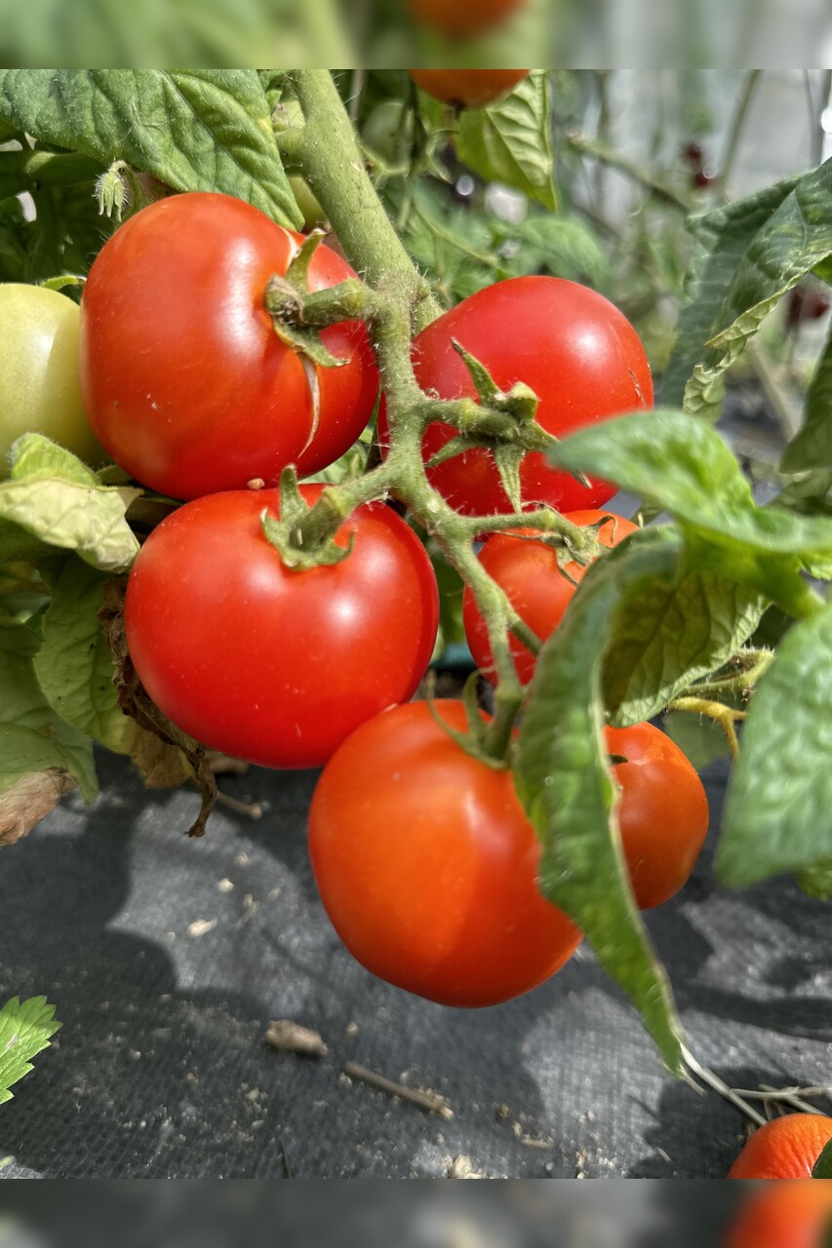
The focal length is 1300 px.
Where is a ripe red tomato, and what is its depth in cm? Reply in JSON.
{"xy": [434, 864], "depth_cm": 28.0}
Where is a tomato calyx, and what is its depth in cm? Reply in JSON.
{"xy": [495, 426], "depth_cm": 32.3}
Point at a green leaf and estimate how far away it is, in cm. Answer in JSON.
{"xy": [590, 800], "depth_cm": 23.3}
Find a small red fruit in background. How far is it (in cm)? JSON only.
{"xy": [531, 585], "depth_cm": 32.1}
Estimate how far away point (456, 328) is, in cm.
35.6
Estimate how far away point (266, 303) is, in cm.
32.6
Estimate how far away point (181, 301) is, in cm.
32.1
